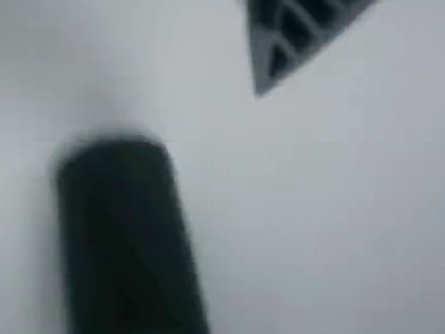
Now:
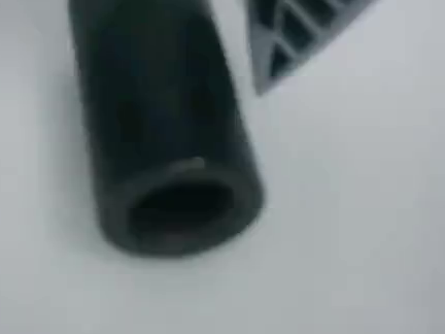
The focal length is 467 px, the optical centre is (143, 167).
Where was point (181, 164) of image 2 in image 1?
moved
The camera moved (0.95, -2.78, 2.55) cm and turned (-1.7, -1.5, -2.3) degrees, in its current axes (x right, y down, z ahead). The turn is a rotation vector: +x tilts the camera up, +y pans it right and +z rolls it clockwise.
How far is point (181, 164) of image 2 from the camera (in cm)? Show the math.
Same point in image 1: it moved, so can't triangulate
Depth by eye ≈ 9.4 cm
